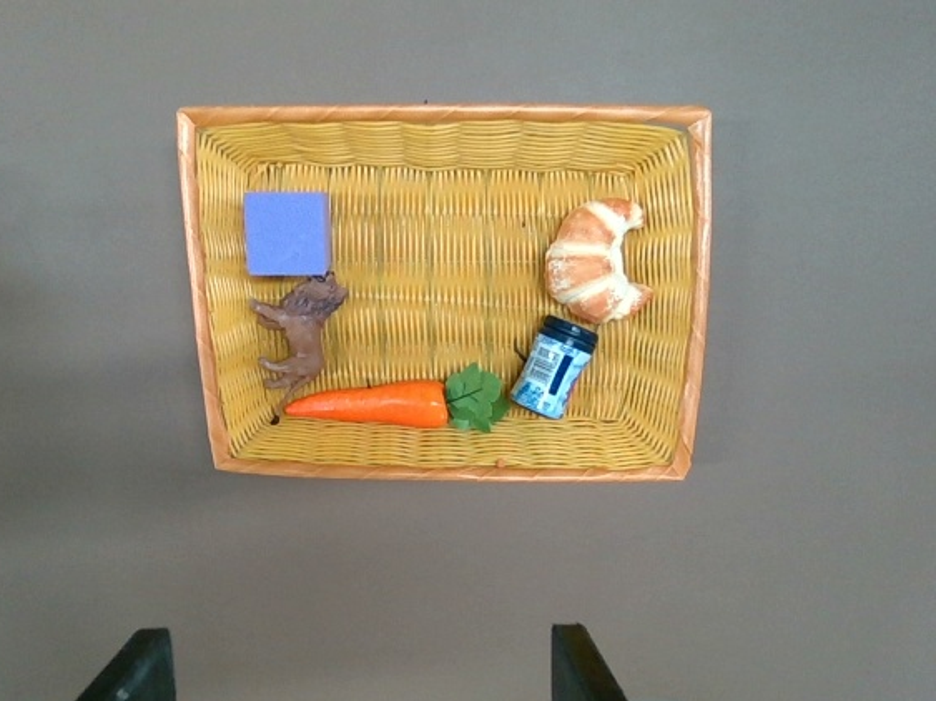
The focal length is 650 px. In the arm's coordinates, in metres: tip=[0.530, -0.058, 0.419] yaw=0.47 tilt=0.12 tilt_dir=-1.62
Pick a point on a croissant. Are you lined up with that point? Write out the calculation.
Croissant: pixel (587, 281)
Spot straight below the gripper: (419, 366)
Offset right in the image ≈ 0.133 m
Offset up in the image ≈ 0.075 m
Image right, in the arm's axes = (cos(yaw), sin(yaw)) = (cos(0.47), sin(0.47)) = (0.892, 0.453)
Image up, in the arm's axes = (-sin(yaw), cos(yaw)) = (-0.453, 0.892)
Move = offset right × image right + offset up × image up = 0.133 × (0.892, 0.453) + 0.075 × (-0.453, 0.892) = (0.085, 0.127) m
Target = tip + move = (0.530, -0.058) + (0.085, 0.127) = (0.615, 0.069) m
Distance to move = √(0.085² + 0.127²) = 0.153 m
Lined up (within 0.02 m)? 0.153 ≥ 0.02, so no
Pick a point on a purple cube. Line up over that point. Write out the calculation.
Purple cube: pixel (288, 223)
Spot straight below the gripper: (419, 366)
Offset right in the image ≈ -0.094 m
Offset up in the image ≈ 0.120 m
Image right, in the arm's axes = (cos(yaw), sin(yaw)) = (cos(0.47), sin(0.47)) = (0.892, 0.453)
Image up, in the arm's axes = (-sin(yaw), cos(yaw)) = (-0.453, 0.892)
Move = offset right × image right + offset up × image up = -0.094 × (0.892, 0.453) + 0.120 × (-0.453, 0.892) = (-0.138, 0.064) m
Target = tip + move = (0.530, -0.058) + (-0.138, 0.064) = (0.392, 0.006) m
Distance to move = √((-0.138)² + 0.064²) = 0.152 m
Lined up before the move (within 0.02 m)? 0.152 ≥ 0.02, so no
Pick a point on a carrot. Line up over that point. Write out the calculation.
Carrot: pixel (413, 402)
Spot straight below the gripper: (419, 366)
Offset right in the image ≈ -0.004 m
Offset up in the image ≈ -0.026 m
Image right, in the arm's axes = (cos(yaw), sin(yaw)) = (cos(0.47), sin(0.47)) = (0.892, 0.453)
Image up, in the arm's axes = (-sin(yaw), cos(yaw)) = (-0.453, 0.892)
Move = offset right × image right + offset up × image up = -0.004 × (0.892, 0.453) + (-0.026) × (-0.453, 0.892) = (0.008, -0.025) m
Target = tip + move = (0.530, -0.058) + (0.008, -0.025) = (0.538, -0.083) m
Distance to move = √(0.008² + (-0.025)²) = 0.026 m
Lined up before the move (within 0.02 m)? 0.026 ≥ 0.02, so no
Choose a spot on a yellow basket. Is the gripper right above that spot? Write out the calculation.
Yellow basket: pixel (449, 198)
Spot straight below the gripper: (419, 366)
Offset right in the image ≈ 0.027 m
Offset up in the image ≈ 0.141 m
Image right, in the arm's axes = (cos(yaw), sin(yaw)) = (cos(0.47), sin(0.47)) = (0.892, 0.453)
Image up, in the arm's axes = (-sin(yaw), cos(yaw)) = (-0.453, 0.892)
Move = offset right × image right + offset up × image up = 0.027 × (0.892, 0.453) + 0.141 × (-0.453, 0.892) = (-0.040, 0.138) m
Target = tip + move = (0.530, -0.058) + (-0.040, 0.138) = (0.490, 0.080) m
Distance to move = √((-0.040)² + 0.138²) = 0.144 m
Lined up (within 0.02 m)? 0.144 ≥ 0.02, so no
